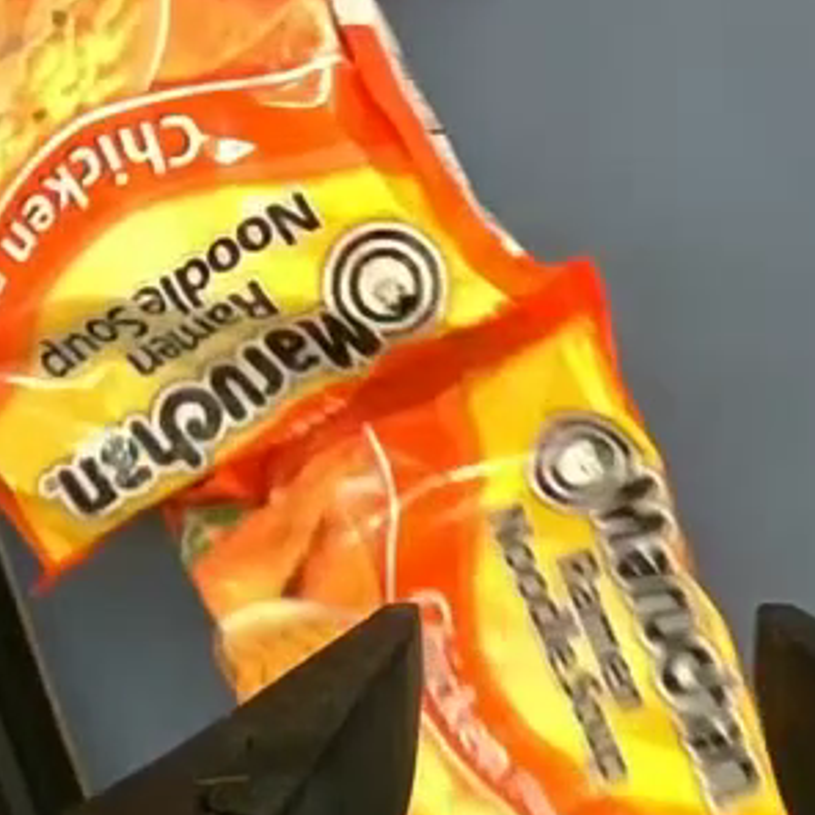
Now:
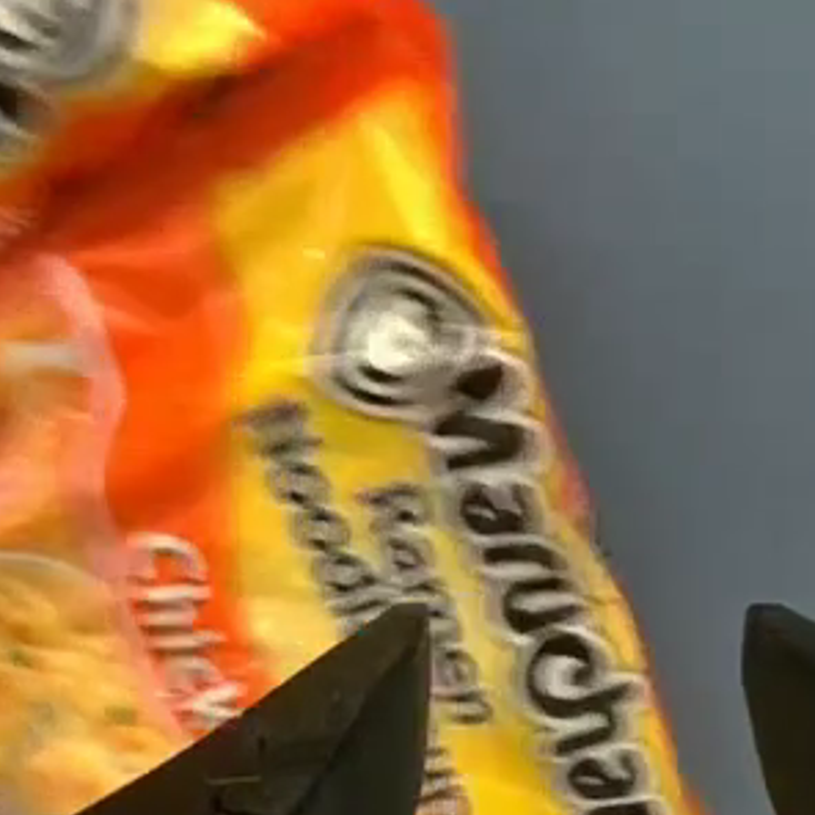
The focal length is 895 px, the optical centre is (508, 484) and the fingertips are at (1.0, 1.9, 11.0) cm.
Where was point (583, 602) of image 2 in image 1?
[698, 624]
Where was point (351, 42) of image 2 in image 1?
[548, 298]
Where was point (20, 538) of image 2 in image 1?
[341, 598]
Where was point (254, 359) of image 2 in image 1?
[489, 480]
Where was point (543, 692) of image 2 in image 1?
[675, 685]
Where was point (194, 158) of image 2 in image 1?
[455, 366]
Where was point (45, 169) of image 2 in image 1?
[369, 377]
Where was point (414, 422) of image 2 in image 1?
[589, 514]
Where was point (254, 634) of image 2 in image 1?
[486, 656]
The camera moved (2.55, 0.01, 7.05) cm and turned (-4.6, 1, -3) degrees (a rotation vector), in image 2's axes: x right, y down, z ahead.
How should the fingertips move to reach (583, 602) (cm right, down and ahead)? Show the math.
In image 1: (698, 624)
Lens distortion: small
Without the rotation = (698, 624) rotated by (4.6, -1, 3) degrees = (674, 560)
Parallax in x = 674 - 583 = 91 px
Pixels from centre = 674 - 508 = 166 px
Depth = (focal length * move right - pixels from centre * move ahead) / parallax = (895 * 2.55 - 166 * 7.05) / 91 = (2282.25 - 1170.3) / 91 = 1111.95 / 91 = 12.2 cm
Right of the camera = (x - centre x) * depth / focal length = (583 - 508) * 12.2 / 895 = 1.0 cm
Down from the camera = (y - centre y) * depth / focal length = (602 - 484) * 12.2 / 895 = 1.6 cm
From the fingertips = (right, down, depth) - fingertips = (1.0, 1.6, 12.2) - (1.0, 1.9, 11.0) = (0.0, -0.3, 1.2) cm
Between the fingers? maybe
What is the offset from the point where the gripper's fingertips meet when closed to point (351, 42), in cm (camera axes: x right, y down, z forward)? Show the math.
In image 1: (548, 298)
Lens distortion: small
Without the rotation = (548, 298) rotated by (4.6, -1, 3) degrees = (545, 224)
Parallax in x = 545 - 351 = 194 px
Pixels from centre = 545 - 508 = 37 px
Depth = (focal length * move right - pixels from centre * move ahead) / parallax = (895 * 2.55 - 37 * 7.05) / 194 = (2282.25 - 260.85) / 194 = 2021.4 / 194 = 10.4 cm
Right of the camera = (x - centre x) * depth / focal length = (351 - 508) * 10.4 / 895 = -1.8 cm
Down from the camera = (y - centre y) * depth / focal length = (42 - 484) * 10.4 / 895 = -5.1 cm
From the fingertips = (right, down, depth) - fingertips = (-1.8, -5.1, 10.4) - (1.0, 1.9, 11.0) = (-2.8, -7.0, -0.6) cm
Between the fingers? no
